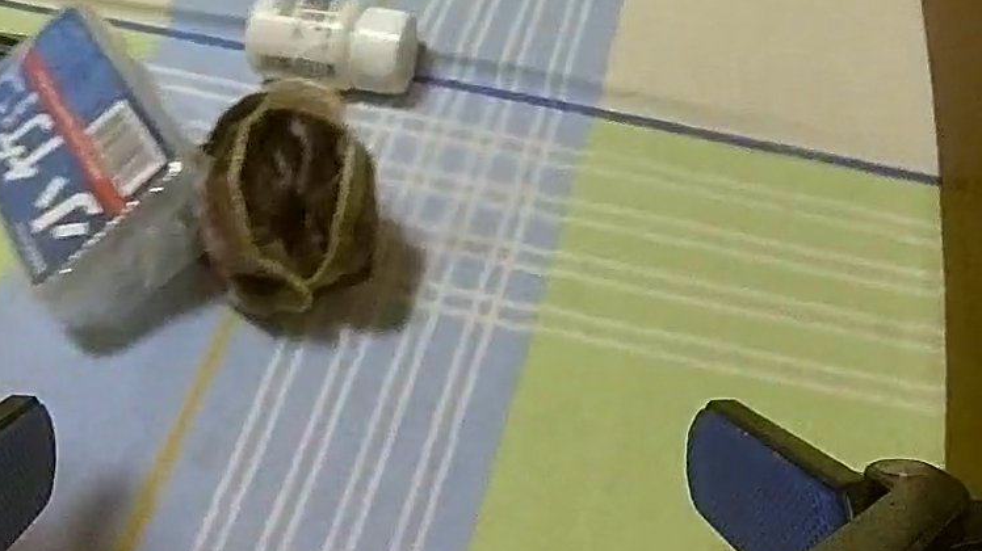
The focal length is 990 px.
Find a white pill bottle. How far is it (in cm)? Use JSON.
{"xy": [340, 42], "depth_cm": 28.6}
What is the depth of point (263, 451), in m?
0.231
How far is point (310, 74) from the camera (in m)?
0.294
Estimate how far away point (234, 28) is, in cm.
32.1
